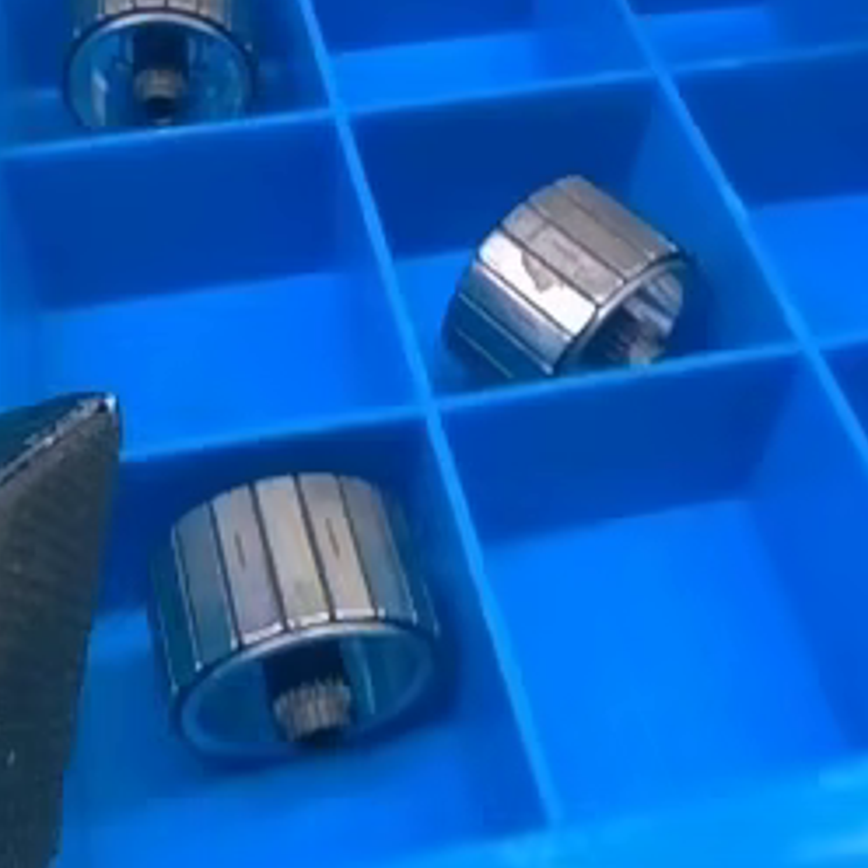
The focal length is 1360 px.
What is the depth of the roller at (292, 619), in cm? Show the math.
Real size ≈ 3.4 cm
Endpoints: (260, 476), (322, 746)
Size in pixels = √((322 − 260)² + (746 − 476)²) = 277 px
Distance from the camera = focal length × real size ÷ size in pixels = 1360 × 3.4 ÷ 277 = 16.7 cm
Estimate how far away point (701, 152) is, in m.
0.208
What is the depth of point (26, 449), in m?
0.089
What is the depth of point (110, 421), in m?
0.105
